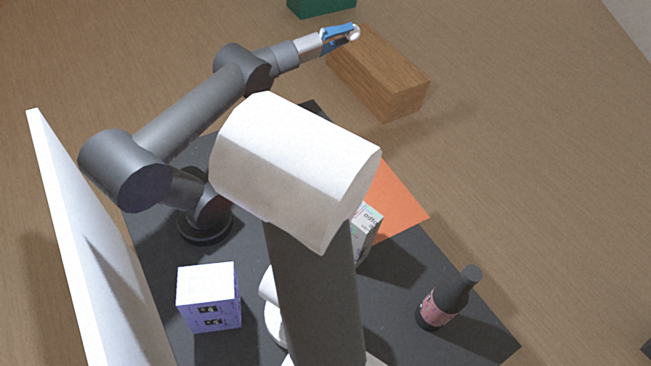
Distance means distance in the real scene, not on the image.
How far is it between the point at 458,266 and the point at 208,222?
4.670 feet

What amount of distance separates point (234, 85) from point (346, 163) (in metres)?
0.55

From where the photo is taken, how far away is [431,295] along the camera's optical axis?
712 mm

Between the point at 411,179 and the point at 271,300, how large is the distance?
1642 millimetres

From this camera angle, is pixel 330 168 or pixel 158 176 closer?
pixel 330 168

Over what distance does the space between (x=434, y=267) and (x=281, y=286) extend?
0.61 m

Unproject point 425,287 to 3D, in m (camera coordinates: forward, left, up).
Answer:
(0.839, -0.222, -0.232)

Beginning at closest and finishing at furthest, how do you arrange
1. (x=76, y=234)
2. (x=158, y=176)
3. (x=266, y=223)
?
1. (x=266, y=223)
2. (x=158, y=176)
3. (x=76, y=234)

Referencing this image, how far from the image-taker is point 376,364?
40.1cm

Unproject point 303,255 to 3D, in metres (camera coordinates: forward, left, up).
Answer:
(0.318, 0.019, -0.062)

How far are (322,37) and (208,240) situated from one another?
517 mm

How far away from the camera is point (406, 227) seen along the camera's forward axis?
0.93m

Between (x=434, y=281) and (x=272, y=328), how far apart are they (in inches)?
14.70

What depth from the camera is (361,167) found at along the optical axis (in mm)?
281

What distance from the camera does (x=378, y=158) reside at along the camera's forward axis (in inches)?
12.94

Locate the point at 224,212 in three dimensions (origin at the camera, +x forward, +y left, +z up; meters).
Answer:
(0.811, 0.216, -0.063)

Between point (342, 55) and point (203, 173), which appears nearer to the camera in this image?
point (203, 173)

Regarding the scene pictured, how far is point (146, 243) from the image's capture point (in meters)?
0.83

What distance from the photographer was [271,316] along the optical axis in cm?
73.1

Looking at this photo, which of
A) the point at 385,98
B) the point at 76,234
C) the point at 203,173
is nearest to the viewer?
the point at 76,234

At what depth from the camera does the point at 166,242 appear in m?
0.84

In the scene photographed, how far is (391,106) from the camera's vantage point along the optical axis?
2.28 metres
